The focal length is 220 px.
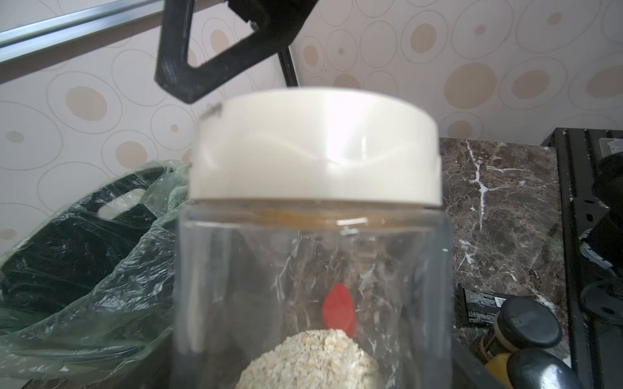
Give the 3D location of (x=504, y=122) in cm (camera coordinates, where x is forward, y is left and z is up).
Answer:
(54.6, -49.2, 16.9)

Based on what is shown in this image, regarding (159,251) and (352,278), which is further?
(159,251)

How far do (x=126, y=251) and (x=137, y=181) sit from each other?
4.26 inches

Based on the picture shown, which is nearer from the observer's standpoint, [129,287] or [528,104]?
[129,287]

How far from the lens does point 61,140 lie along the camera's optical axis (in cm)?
40.7

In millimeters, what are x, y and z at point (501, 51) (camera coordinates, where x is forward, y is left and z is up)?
(473, -420, 292)

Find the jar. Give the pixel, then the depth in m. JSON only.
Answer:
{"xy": [313, 269], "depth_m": 0.062}

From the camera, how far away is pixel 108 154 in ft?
1.52

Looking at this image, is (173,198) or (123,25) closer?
(173,198)

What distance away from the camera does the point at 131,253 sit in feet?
0.58

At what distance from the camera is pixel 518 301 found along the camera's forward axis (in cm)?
21.3

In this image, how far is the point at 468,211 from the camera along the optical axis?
413 millimetres

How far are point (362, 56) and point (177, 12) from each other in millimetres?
659

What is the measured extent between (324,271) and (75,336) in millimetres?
218

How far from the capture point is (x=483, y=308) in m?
0.29

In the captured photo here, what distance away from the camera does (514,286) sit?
31.3 centimetres

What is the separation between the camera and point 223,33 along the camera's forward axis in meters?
0.60

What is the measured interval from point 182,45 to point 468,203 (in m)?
0.50
